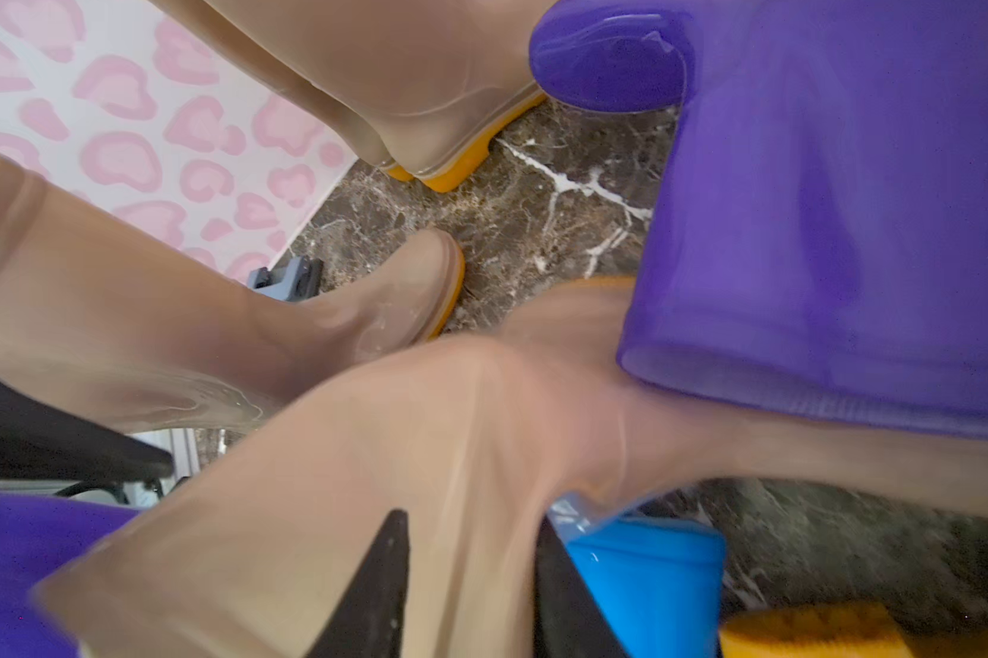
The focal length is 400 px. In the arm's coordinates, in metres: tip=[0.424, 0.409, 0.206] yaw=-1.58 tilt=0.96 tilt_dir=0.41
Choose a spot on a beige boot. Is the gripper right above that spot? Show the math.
Beige boot: at (71, 305)
Where the gripper would land: (619, 498)
Offset right in the image ~ -0.201 m
Offset up in the image ~ 0.081 m
Image right, in the arm's axes = (cos(yaw), sin(yaw)) = (cos(-1.58), sin(-1.58)) = (-0.009, -1.000)
Image up, in the arm's axes = (-sin(yaw), cos(yaw)) = (1.000, -0.009)
Move = offset right * image right + offset up * image up = -0.201 * (-0.009, -1.000) + 0.081 * (1.000, -0.009) = (0.083, 0.200) m
Target = tip + move = (0.424, 0.409) + (0.083, 0.200) = (0.507, 0.609) m
Length of the move = sqrt(0.083**2 + 0.200**2) = 0.217 m
Lined up (within 0.02 m)? 0.217 >= 0.02, so no
